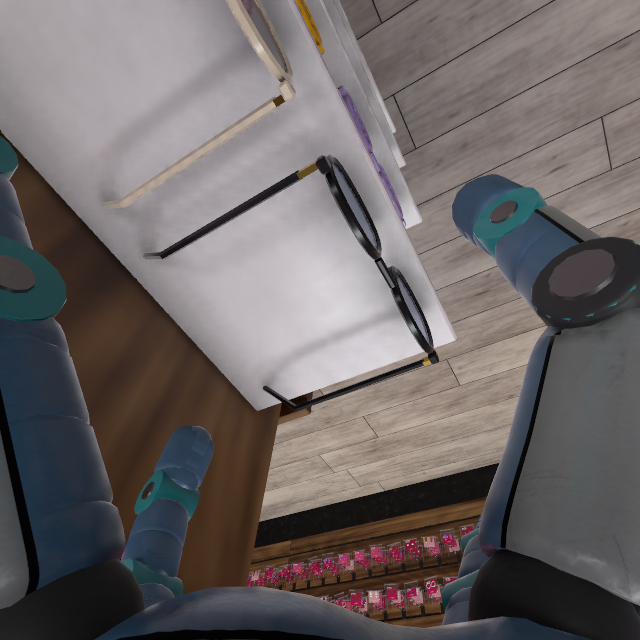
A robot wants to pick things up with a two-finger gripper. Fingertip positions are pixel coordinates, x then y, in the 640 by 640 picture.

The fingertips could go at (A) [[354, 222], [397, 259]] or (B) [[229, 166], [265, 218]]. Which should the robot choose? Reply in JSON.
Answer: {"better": "B", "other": "too_narrow"}

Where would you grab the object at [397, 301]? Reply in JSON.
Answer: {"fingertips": [[362, 264], [406, 244]]}

